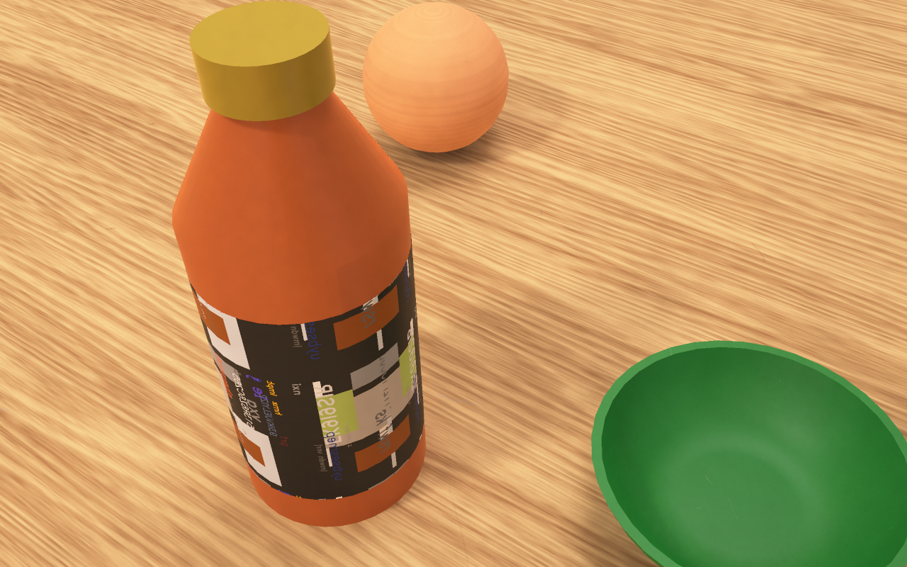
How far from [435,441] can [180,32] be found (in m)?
0.33

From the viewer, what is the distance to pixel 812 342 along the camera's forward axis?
32.3 cm

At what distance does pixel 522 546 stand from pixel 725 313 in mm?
128

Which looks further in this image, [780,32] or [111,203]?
[780,32]

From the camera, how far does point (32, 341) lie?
332 mm

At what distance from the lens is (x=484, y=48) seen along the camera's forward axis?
14.84 inches

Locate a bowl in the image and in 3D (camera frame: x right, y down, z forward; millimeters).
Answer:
(750, 461), at (95, 57, 280)

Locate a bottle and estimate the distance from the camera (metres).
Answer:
[302, 270], 0.200 metres

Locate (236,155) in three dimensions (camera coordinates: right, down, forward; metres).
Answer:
(-0.048, -0.028, 0.194)

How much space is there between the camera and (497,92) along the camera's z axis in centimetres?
38.5

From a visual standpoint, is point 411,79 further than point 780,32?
No

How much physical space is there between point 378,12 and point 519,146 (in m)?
0.16

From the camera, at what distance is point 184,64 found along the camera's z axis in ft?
1.59

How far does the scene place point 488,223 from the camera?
1.237ft

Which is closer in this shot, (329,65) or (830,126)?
(329,65)

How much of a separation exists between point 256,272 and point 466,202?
0.650ft

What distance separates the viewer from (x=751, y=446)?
0.934ft

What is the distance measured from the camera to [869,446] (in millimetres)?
265

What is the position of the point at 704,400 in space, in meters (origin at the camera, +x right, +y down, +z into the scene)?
(0.083, 0.038, 0.290)
